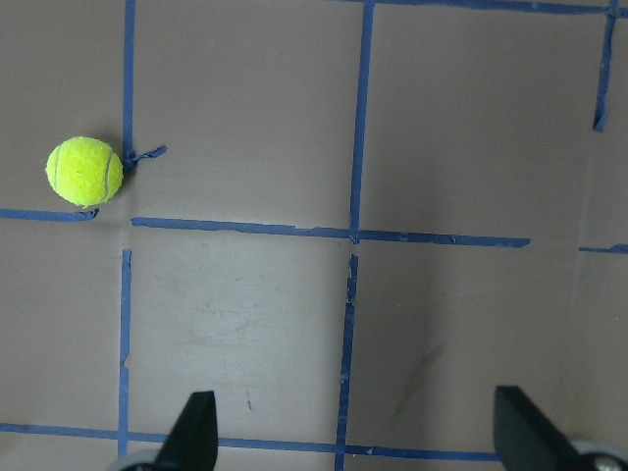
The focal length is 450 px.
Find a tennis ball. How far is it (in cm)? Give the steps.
Pixel: (83, 172)
Edges: (60, 196), (109, 146)
Size in the image = sqrt((109 - 60)^2 + (196 - 146)^2) = 70 px
True size ≈ 6.4 cm
Depth = focal length * true size / size in the image = 450 * 6.4 / 70 = 41.1 cm
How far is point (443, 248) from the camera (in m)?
0.478
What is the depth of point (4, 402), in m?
0.498
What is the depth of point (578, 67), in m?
0.459
